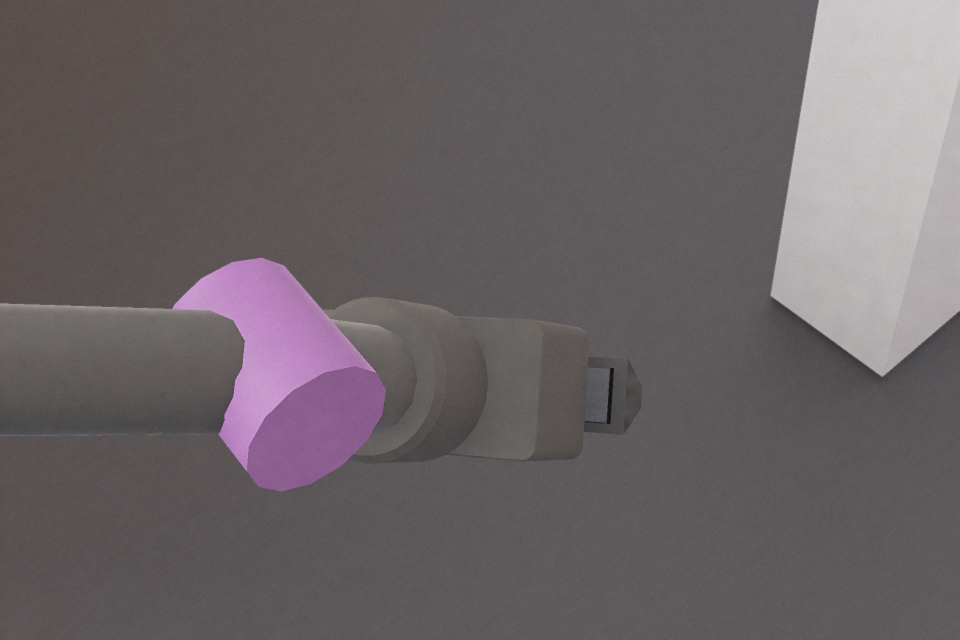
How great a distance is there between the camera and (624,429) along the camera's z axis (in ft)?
2.334

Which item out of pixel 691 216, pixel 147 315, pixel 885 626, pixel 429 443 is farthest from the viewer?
pixel 691 216

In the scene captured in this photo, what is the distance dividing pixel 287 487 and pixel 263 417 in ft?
0.138

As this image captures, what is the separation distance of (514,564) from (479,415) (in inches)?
46.33

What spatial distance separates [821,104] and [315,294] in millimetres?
659

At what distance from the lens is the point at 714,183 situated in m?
2.169

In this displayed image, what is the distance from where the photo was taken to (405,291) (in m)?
2.067

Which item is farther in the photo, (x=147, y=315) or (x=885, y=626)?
(x=885, y=626)

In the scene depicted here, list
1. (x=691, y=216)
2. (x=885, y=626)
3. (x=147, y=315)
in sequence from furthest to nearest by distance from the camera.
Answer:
(x=691, y=216)
(x=885, y=626)
(x=147, y=315)

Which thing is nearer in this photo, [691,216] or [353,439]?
[353,439]

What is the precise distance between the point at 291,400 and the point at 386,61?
183.2cm

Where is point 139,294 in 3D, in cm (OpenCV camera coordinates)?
(-41.7, -3.1, 207.6)

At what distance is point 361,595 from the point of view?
1.800 metres

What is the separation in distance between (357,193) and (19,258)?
430 millimetres

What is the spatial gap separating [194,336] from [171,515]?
1.364 m

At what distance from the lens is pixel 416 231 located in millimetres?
2130

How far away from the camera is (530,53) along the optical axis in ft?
7.661

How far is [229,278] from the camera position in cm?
56.9

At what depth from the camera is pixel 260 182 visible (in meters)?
2.192

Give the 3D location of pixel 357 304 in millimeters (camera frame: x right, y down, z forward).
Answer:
(-47, -6, 645)

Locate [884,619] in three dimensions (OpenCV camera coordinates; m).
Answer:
(0.421, 0.312, 1.765)

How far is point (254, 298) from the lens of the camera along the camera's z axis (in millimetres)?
563
